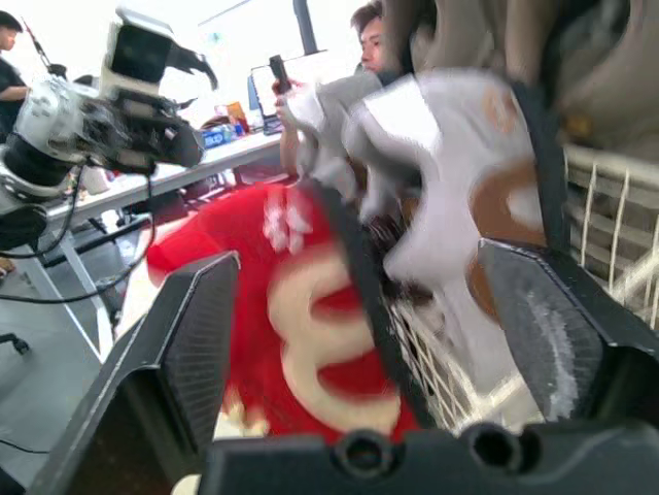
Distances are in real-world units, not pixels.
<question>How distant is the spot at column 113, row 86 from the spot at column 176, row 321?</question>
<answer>My estimate is 11.3 inches.</answer>
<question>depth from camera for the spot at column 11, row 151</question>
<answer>It's 13.7 inches away.</answer>
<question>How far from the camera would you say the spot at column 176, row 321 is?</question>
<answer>Close to 2.6 inches.</answer>
